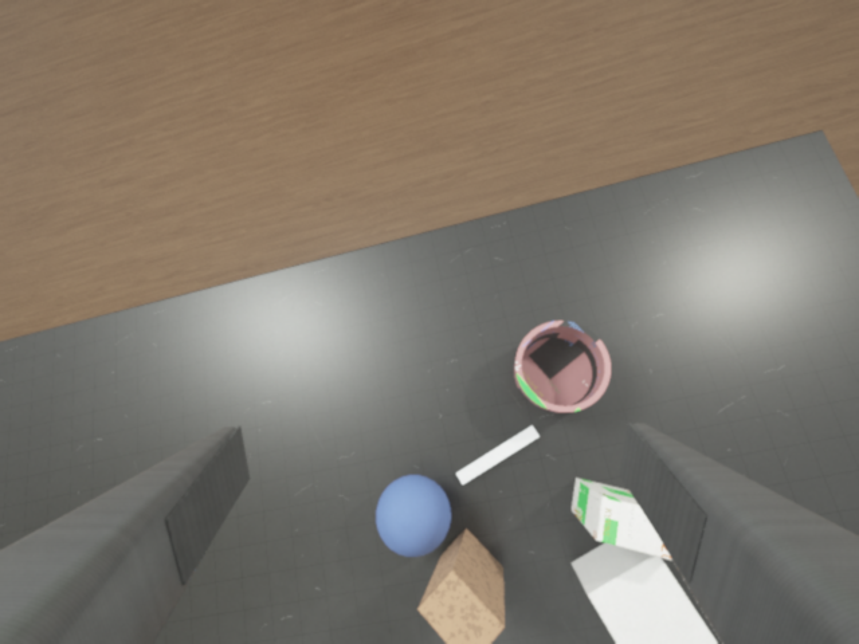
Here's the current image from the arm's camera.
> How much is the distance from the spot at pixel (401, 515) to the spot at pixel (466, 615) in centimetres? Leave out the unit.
7.7
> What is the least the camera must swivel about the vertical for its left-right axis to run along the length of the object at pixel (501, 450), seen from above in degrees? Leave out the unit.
31
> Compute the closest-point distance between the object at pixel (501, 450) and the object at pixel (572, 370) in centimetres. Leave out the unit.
1.5
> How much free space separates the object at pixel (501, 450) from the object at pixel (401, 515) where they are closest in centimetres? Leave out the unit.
1.9
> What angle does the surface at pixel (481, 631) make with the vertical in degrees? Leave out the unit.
90
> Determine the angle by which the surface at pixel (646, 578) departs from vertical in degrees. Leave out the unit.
90
